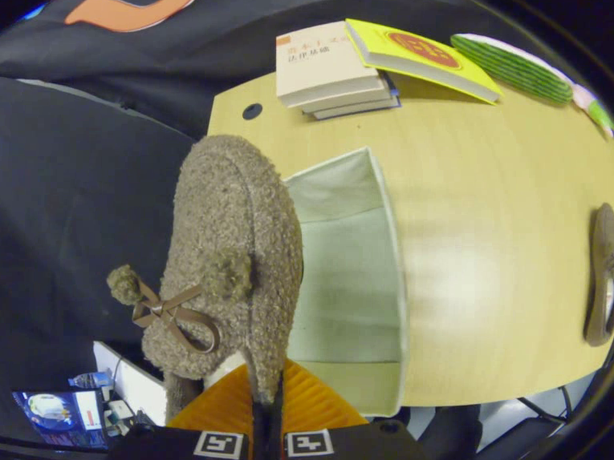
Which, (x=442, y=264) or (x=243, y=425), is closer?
(x=243, y=425)

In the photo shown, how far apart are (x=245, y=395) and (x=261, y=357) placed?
2.2 centimetres

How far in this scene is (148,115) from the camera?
2.540 ft

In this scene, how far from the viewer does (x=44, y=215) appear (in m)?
0.50

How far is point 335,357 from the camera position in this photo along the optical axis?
0.35m

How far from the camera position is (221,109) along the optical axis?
0.65m

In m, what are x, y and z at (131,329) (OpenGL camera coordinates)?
(-0.685, -0.439, -0.794)

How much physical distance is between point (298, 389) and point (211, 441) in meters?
0.05

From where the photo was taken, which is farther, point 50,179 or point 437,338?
point 50,179

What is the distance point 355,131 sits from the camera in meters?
0.45

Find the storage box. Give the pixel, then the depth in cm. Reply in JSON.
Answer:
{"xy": [360, 277], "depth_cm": 37.6}

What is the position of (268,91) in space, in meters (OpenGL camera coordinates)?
(-0.080, 0.412, -0.585)

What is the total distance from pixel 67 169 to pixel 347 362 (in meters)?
0.94

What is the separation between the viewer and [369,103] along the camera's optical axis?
410mm

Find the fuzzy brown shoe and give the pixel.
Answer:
(232, 261)

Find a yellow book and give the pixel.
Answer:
[421, 56]

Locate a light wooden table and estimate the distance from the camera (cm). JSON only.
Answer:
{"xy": [489, 245], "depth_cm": 31.3}

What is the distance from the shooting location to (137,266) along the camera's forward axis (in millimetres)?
808

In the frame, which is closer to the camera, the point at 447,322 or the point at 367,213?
the point at 447,322

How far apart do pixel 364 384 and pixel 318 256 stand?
0.748 ft

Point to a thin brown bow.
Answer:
(171, 316)

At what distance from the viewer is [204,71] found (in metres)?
0.62

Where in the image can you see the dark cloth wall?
(23, 228)
